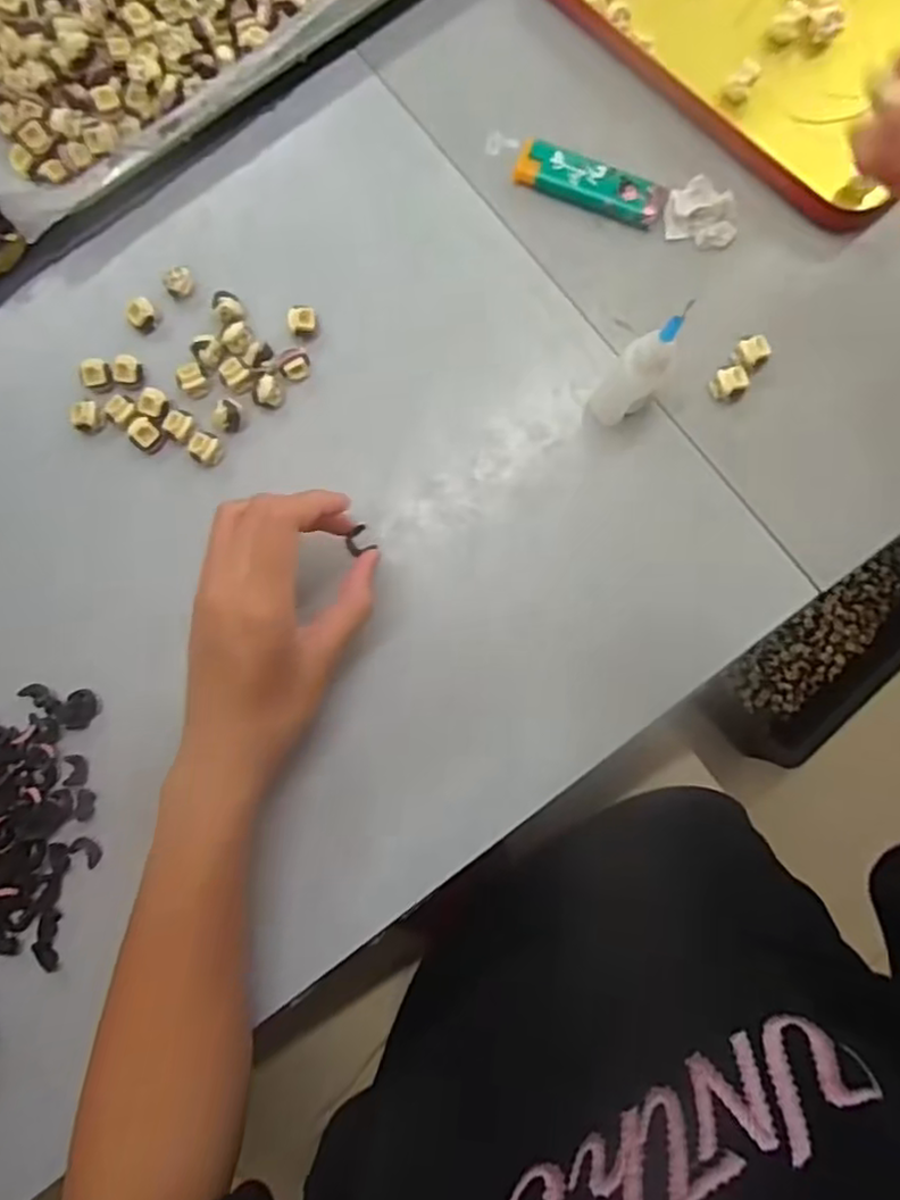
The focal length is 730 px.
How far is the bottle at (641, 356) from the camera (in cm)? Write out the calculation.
Opposite edges: (690, 301), (601, 424)
True span ~ 7.1 cm
Span in pixels = sqrt((690 - 601)**2 + (424 - 301)**2) = 152 px
Depth = focal length * true span / span in pixels = 730 * 7.1 / 152 = 34.1 cm
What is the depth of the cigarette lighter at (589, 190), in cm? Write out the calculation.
Opposite edges: (517, 156), (662, 210)
True span ~ 8.3 cm
Span in pixels = sqrt((662 - 517)**2 + (210 - 156)**2) = 155 px
Depth = focal length * true span / span in pixels = 730 * 8.3 / 155 = 39.1 cm
